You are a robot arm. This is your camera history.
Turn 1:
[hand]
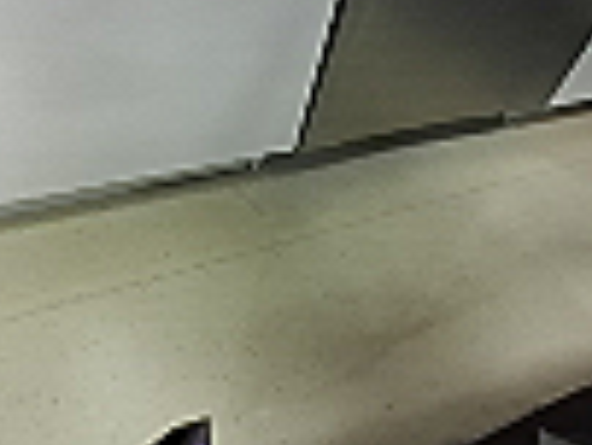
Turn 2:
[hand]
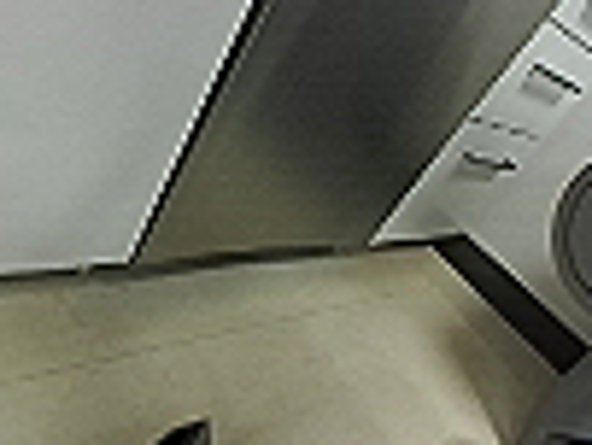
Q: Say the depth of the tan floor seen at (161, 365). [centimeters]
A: ~83.5 cm
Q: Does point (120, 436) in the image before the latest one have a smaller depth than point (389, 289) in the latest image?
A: yes
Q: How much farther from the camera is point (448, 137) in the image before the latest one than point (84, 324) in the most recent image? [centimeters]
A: 37.8 cm
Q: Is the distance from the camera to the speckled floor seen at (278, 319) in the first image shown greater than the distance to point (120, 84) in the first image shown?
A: yes
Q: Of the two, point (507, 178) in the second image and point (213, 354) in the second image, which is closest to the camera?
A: point (213, 354) in the second image
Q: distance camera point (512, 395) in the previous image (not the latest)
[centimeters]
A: ~74.8 cm
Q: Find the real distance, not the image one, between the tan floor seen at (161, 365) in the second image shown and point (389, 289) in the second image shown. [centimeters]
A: ~72.0 cm
